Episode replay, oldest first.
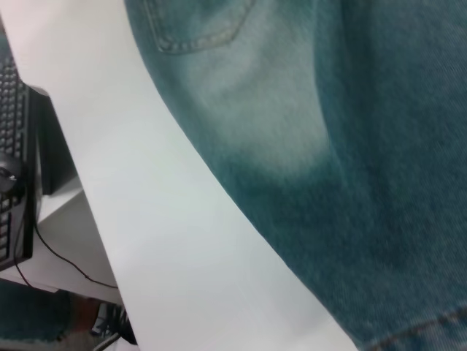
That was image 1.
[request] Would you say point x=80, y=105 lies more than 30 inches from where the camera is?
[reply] nope
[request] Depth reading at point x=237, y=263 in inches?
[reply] 11.0
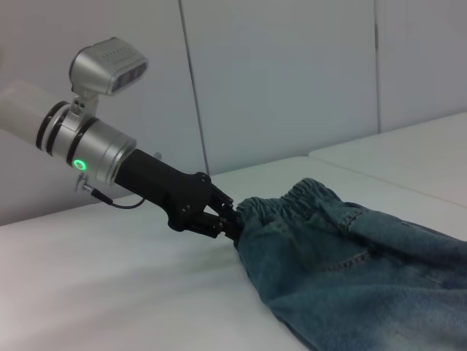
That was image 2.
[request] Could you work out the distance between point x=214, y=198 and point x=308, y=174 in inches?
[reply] 11.9
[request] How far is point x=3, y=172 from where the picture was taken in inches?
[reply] 27.1
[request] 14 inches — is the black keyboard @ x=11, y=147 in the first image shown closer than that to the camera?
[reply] nope
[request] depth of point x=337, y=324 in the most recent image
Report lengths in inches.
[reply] 13.4
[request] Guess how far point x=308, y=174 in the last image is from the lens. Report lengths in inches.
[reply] 28.5
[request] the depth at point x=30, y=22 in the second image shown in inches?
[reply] 25.1
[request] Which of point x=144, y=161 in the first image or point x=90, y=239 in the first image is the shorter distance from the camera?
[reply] point x=144, y=161 in the first image
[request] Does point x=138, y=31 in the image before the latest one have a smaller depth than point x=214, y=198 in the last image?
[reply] yep
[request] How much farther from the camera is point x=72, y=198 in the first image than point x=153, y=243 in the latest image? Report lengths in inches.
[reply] 9.6
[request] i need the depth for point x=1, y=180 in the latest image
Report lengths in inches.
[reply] 27.2
